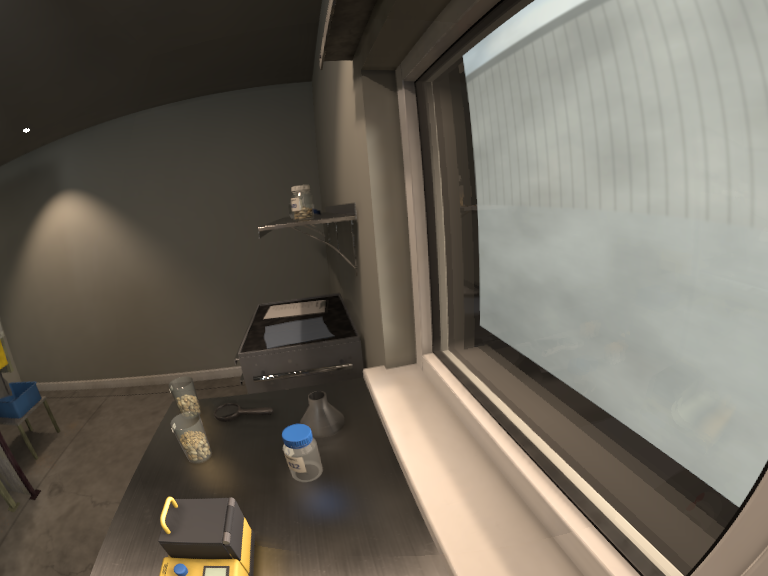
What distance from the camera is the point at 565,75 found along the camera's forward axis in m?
1.950

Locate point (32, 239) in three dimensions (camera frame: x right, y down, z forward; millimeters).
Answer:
(-3600, -497, 2146)

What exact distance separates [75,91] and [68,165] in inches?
44.91

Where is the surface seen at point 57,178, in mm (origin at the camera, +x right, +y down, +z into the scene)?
(-3173, -1064, 2117)

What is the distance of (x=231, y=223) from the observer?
269.7 cm

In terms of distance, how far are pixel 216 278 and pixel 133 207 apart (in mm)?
1049

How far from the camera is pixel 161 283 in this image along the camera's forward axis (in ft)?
8.675

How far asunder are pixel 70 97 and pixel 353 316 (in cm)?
261.2

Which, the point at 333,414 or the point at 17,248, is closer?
the point at 333,414

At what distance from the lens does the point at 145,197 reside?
2.441 m

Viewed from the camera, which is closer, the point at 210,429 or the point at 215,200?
the point at 210,429

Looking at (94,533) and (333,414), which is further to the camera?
(94,533)

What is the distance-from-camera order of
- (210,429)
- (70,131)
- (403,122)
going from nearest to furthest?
(403,122) → (210,429) → (70,131)

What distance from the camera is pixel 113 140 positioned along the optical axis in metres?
2.225

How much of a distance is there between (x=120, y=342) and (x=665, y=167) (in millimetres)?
4532

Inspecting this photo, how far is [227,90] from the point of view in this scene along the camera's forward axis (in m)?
2.388

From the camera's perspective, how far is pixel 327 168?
1861mm

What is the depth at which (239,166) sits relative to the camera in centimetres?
260.3

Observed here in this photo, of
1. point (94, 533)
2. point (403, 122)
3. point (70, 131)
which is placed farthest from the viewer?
point (70, 131)

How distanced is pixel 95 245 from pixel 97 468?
198.6 centimetres

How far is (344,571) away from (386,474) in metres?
0.251

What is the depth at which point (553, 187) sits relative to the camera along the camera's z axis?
2.426m

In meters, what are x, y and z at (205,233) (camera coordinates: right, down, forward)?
(-1.543, -0.471, 2.658)
